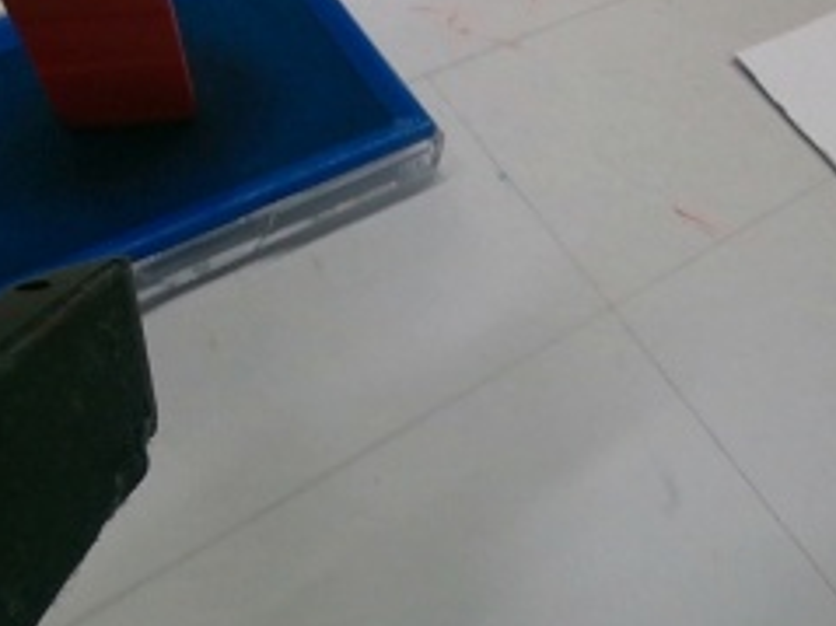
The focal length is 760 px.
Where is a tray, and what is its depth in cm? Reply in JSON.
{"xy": [309, 92], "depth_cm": 20.2}
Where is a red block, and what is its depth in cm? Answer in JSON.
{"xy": [92, 29], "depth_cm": 16.6}
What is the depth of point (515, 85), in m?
0.23
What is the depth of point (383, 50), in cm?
23.3
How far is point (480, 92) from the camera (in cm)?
23.1
